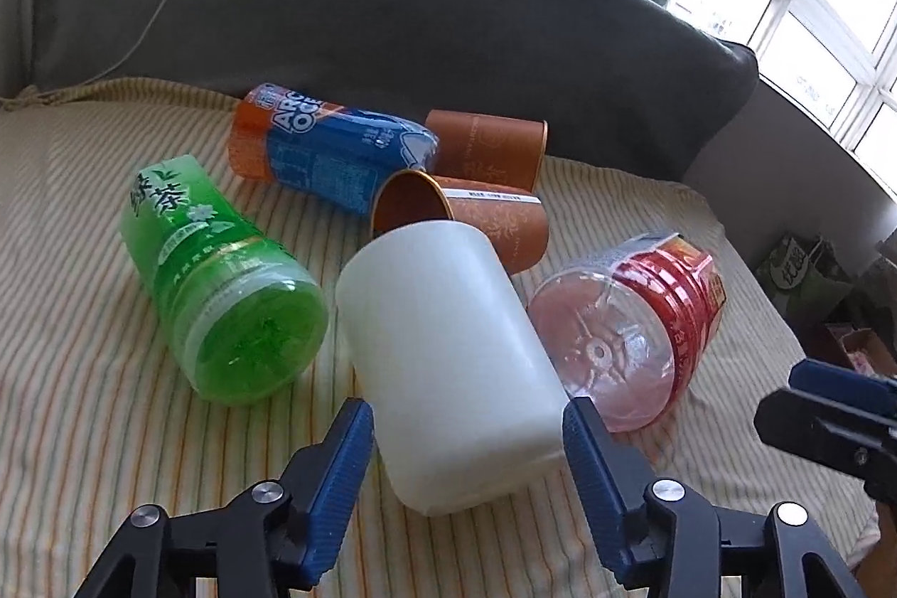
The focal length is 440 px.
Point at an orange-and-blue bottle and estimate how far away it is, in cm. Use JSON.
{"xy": [330, 153], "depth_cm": 22.8}
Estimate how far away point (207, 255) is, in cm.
13.6
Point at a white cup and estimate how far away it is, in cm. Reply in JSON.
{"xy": [451, 370], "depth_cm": 13.1}
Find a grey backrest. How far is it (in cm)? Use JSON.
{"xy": [409, 0], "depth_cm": 32.6}
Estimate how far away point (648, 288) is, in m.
0.16
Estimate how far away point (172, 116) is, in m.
0.28
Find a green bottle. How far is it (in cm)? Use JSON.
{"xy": [224, 277], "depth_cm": 13.1}
